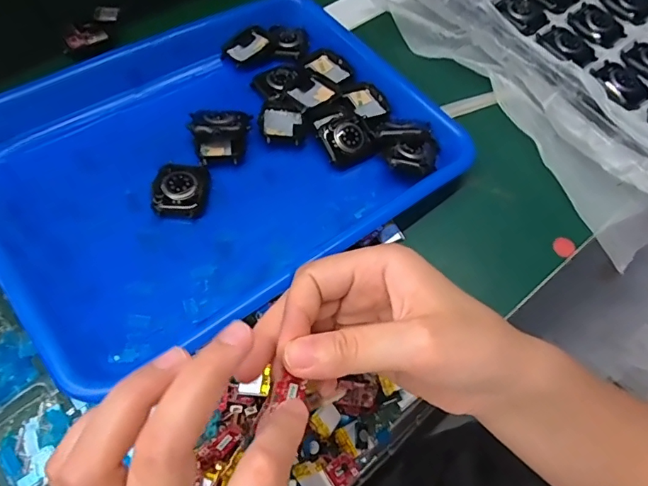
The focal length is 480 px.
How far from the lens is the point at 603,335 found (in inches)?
28.73

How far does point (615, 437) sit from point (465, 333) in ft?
0.512

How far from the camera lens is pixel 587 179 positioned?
0.393 m

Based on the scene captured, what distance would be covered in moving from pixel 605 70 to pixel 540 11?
0.080 metres

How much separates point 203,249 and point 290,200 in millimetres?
71

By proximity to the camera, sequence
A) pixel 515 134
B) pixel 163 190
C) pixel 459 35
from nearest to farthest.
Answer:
pixel 163 190, pixel 515 134, pixel 459 35

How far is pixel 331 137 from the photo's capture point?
368 mm

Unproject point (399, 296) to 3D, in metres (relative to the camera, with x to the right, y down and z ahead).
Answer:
(0.034, 0.024, 0.211)

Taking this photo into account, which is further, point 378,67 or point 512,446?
point 378,67

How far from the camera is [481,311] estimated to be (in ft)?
0.698

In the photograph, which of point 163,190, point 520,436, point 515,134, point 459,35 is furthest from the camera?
point 459,35

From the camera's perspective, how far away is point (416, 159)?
14.27 inches

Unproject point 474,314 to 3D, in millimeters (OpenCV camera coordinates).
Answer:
(66, 31, 207)

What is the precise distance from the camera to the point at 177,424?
144 millimetres

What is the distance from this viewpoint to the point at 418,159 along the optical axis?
1.189ft

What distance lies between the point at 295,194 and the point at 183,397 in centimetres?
22.3

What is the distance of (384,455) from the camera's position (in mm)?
290

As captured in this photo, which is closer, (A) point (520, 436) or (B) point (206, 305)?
(A) point (520, 436)

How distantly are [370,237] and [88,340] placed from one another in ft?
0.629

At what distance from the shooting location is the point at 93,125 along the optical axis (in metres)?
0.385

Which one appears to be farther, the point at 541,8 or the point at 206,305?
the point at 541,8

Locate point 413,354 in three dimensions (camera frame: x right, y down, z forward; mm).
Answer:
(35, 44, 187)

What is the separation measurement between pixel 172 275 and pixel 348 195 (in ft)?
0.451
